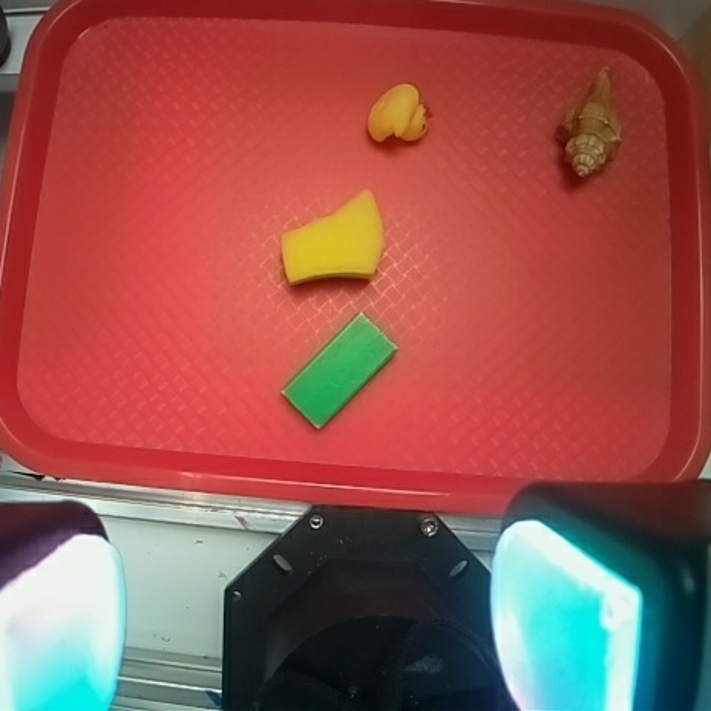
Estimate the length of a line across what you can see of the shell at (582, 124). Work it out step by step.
Actual size ≈ 3.0 cm
Opposite edges: (561, 129), (618, 118)
Apparent size = sqrt((618 - 561)^2 + (129 - 118)^2) = 58 px
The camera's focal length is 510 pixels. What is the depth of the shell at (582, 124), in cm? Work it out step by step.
Depth = focal length * actual size / apparent size = 510 * 3.0 / 58 = 26.4 cm
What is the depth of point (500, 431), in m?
0.278
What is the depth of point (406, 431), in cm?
27.9
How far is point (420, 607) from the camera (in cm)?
20.8
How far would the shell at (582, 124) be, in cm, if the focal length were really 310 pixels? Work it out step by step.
Depth = focal length * actual size / apparent size = 310 * 3.0 / 58 = 16.0 cm
